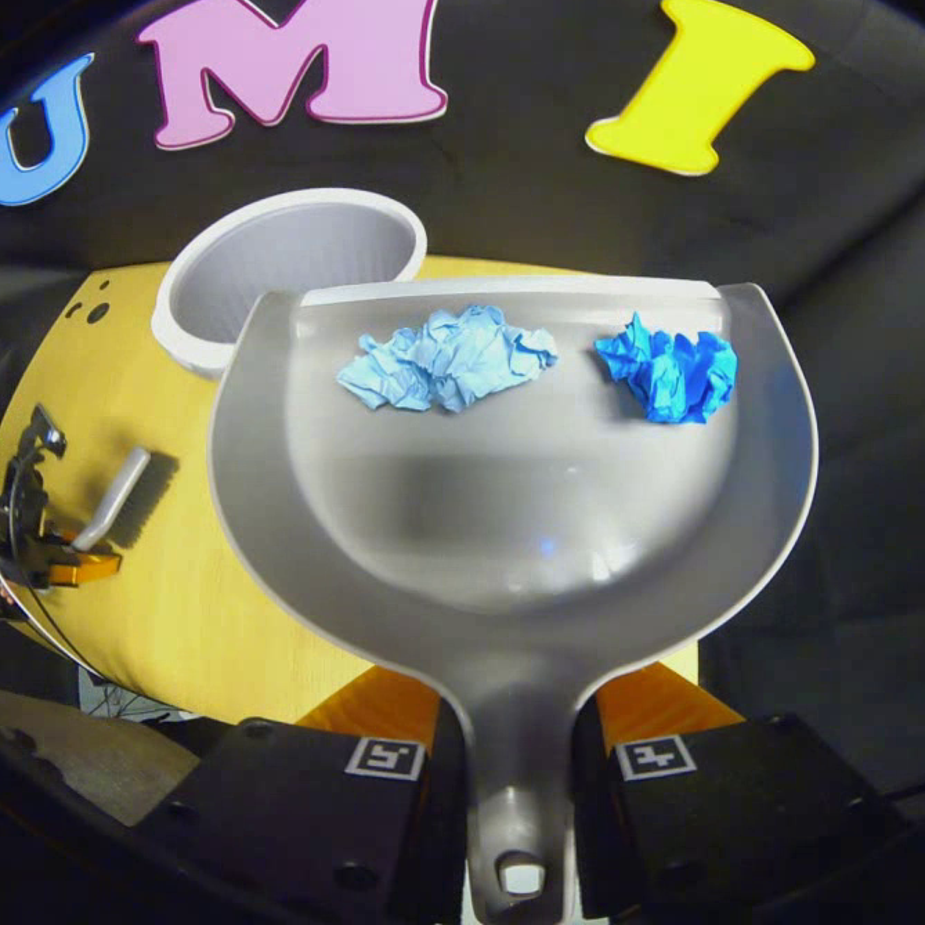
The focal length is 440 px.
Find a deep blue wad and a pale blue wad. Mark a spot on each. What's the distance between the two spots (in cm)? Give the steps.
Deep blue wad: at (668, 372), depth ≈ 14.7 cm
Pale blue wad: at (445, 360), depth ≈ 15.7 cm
Difference in the image plane ≈ 7.9 cm
Depth difference = 15.7 - 14.7 = 1.0 cm
Straight-line distance = √(difference in the image plane² + depth difference²) = √(7.9² + 1.0²) = 8.0 cm
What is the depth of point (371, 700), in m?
0.09
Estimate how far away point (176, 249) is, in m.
0.49
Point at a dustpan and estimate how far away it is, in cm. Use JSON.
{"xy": [509, 483], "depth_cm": 15.4}
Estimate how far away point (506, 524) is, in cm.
14.9
